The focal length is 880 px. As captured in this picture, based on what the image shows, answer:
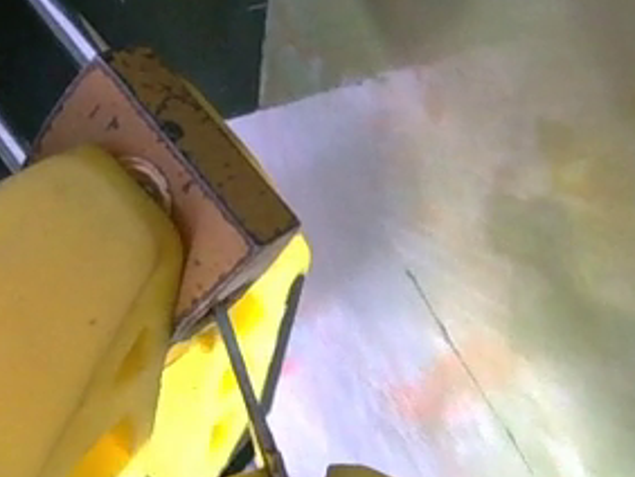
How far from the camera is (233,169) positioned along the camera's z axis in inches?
3.46

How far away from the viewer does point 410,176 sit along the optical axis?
129 millimetres

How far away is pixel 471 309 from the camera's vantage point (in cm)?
12.1

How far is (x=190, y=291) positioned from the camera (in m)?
0.090

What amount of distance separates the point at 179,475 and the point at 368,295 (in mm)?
60

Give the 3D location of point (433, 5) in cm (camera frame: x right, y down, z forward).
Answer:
(1.4, -2.7, 10.2)

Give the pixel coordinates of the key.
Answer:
(248,410)

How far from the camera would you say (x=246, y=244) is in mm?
86

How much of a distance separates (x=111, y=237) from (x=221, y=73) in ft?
0.366

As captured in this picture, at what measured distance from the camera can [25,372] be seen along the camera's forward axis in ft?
0.267

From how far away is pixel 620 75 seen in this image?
0.072 metres

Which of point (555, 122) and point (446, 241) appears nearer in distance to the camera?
point (555, 122)

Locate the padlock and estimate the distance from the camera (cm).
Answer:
(151, 140), 8.6 cm

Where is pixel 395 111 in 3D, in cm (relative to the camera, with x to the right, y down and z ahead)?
(1.1, -1.8, 12.6)

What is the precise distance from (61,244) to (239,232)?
17 mm

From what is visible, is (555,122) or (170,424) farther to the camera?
(170,424)

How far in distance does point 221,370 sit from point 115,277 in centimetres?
3.8

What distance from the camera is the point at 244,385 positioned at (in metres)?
0.102
